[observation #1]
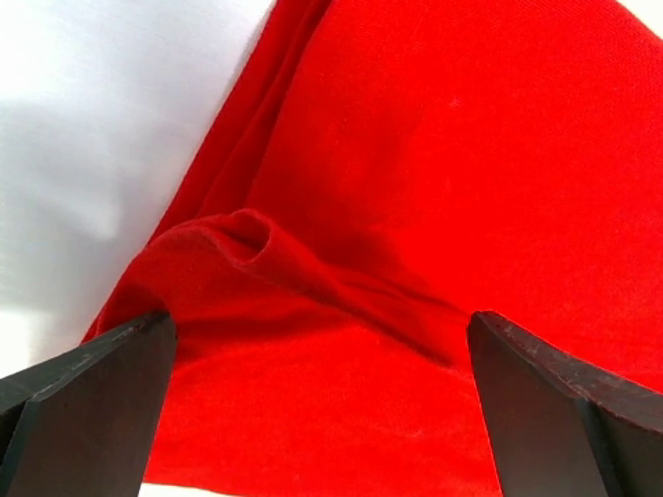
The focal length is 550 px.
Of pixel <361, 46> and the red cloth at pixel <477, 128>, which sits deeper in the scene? red cloth at pixel <477, 128>
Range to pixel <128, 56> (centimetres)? 12.1
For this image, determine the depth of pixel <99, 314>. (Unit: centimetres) 14.7
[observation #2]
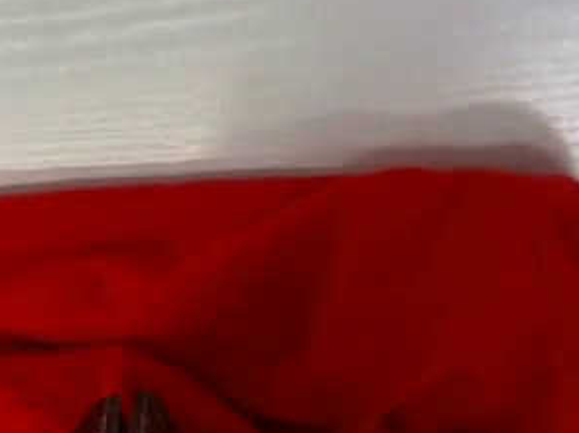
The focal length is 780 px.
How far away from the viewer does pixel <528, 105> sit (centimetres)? 14.8
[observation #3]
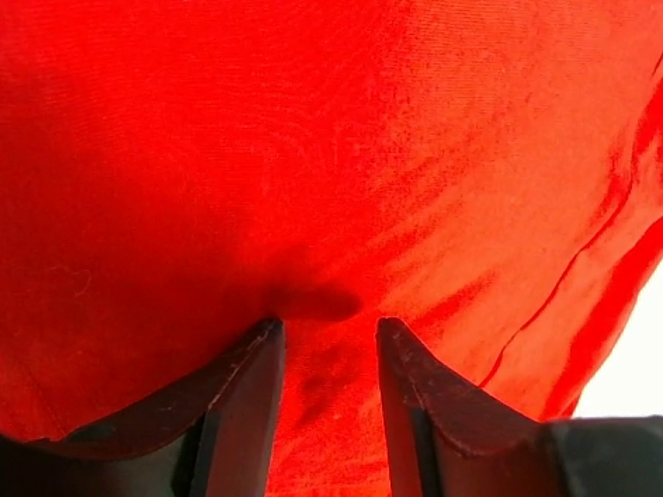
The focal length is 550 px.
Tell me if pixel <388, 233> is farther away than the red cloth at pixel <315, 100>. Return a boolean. True
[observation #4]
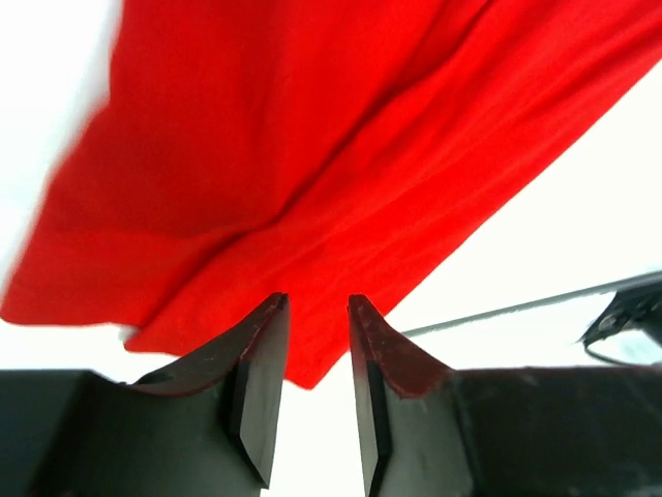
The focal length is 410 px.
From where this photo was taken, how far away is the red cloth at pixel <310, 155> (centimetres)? 18.1
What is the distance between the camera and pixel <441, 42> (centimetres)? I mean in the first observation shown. 13.9
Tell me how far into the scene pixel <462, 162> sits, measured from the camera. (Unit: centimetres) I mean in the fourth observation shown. 21.9
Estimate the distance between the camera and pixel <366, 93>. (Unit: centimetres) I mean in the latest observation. 17.1
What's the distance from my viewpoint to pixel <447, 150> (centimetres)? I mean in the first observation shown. 15.9
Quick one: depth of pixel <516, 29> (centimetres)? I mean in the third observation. 13.7
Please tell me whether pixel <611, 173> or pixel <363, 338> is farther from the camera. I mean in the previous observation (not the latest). pixel <611, 173>
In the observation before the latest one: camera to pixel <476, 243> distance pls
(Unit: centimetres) 16.7
